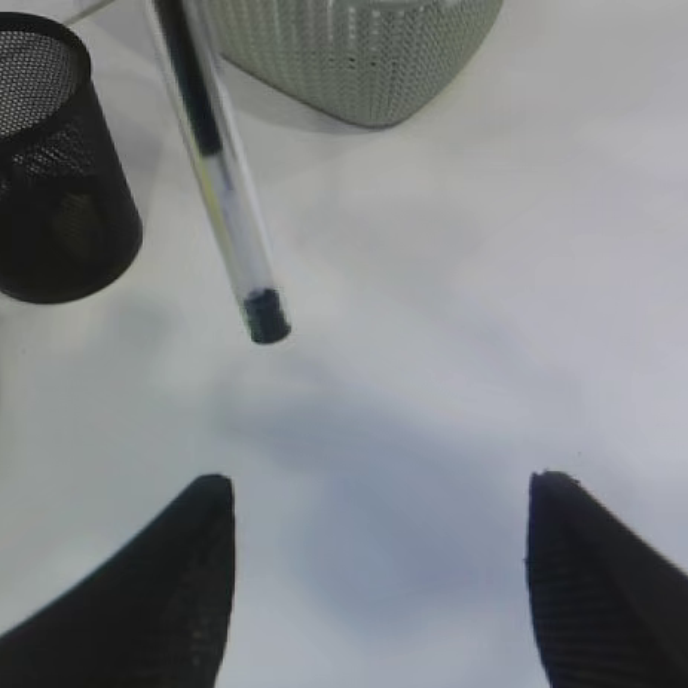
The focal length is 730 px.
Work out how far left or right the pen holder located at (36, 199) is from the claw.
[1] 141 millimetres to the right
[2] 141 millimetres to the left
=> 2
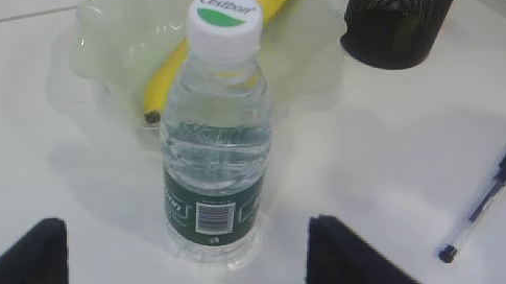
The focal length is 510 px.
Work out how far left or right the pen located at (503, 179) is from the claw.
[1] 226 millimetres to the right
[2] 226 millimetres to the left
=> 1
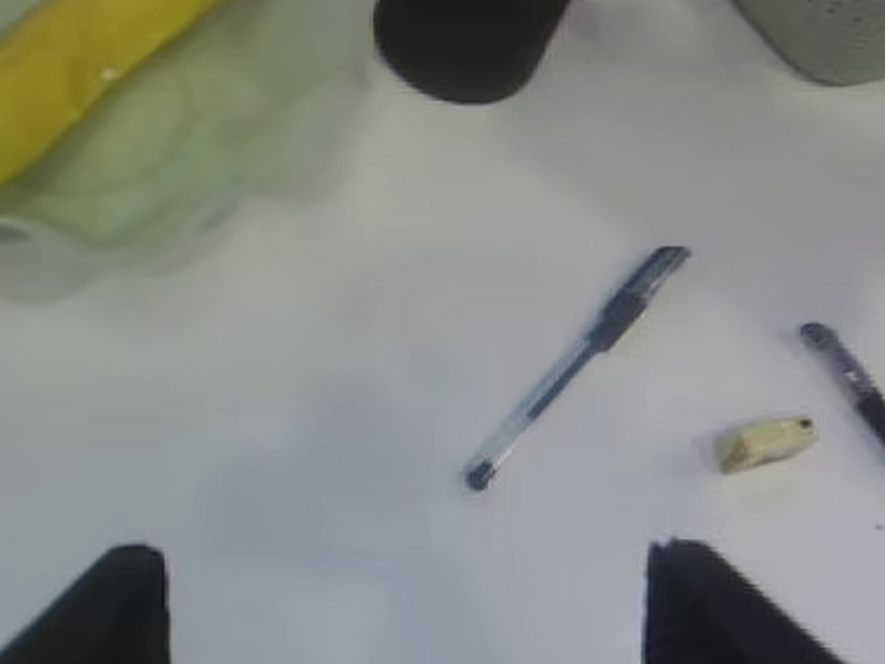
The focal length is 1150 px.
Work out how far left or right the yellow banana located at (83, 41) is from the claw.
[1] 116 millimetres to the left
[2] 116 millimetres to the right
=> 1
